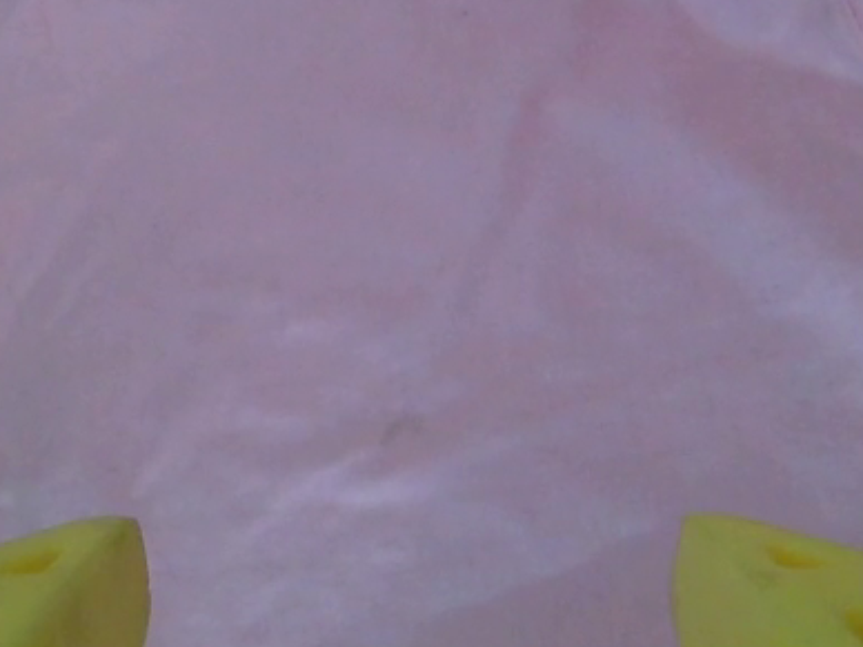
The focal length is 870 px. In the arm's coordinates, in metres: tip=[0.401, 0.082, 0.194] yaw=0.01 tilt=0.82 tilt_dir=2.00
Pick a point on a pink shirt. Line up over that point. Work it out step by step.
Pink shirt: pixel (419, 178)
Spot straight below the gripper: (649, 506)
Gap right in the image ≈ -0.069 m
Gap up in the image ≈ 0.106 m
Image right, in the arm's axes = (cos(yaw), sin(yaw)) = (cos(0.01), sin(0.01)) = (1.000, 0.010)
Image up, in the arm's axes = (-sin(yaw), cos(yaw)) = (-0.010, 1.000)
Move = gap right × image right + gap up × image up = -0.069 × (1.000, 0.010) + 0.106 × (-0.010, 1.000) = (-0.070, 0.105) m
Target = tip + move = (0.401, 0.082) + (-0.070, 0.105) = (0.331, 0.187) m
Distance to move = √((-0.070)² + 0.105²) = 0.126 m
Already lined up (within 0.02 m)? 0.126 ≥ 0.02, so no
